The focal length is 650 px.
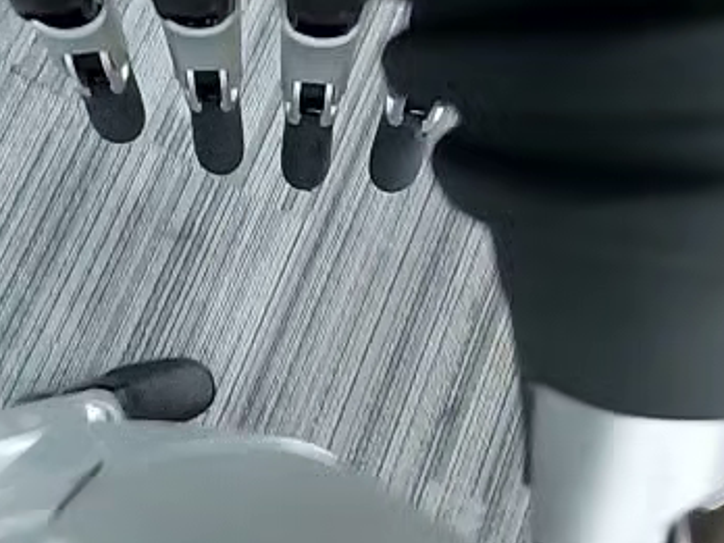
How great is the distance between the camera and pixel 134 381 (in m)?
0.55

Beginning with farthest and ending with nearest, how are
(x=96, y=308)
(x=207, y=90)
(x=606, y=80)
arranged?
(x=96, y=308), (x=207, y=90), (x=606, y=80)

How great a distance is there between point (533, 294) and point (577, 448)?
0.02 meters

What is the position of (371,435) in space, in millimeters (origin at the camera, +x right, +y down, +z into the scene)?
(10, 170, 662)

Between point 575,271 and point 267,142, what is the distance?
63.2 centimetres

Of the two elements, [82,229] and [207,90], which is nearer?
[207,90]

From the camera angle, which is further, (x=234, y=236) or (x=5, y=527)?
(x=234, y=236)

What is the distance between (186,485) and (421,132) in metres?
0.11

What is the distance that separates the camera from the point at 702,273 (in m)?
0.07

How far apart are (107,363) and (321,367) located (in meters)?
0.21

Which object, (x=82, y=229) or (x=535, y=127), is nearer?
(x=535, y=127)

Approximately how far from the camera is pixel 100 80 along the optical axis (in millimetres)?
147

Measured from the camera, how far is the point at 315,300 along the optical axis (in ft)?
2.18

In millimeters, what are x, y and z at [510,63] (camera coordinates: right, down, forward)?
(13, -19, 66)

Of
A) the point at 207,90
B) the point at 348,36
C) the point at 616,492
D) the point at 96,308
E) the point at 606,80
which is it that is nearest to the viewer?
the point at 606,80

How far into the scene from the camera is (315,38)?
0.14m

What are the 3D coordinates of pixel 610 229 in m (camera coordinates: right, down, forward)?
(0.024, -0.004, 0.069)

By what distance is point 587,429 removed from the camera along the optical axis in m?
0.09

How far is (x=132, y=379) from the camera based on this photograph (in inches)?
21.77

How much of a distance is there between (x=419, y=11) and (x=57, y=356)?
56.1 cm

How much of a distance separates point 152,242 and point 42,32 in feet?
1.66

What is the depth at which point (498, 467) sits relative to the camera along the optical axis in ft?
2.35

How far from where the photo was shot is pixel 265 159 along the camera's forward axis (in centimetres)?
67.5
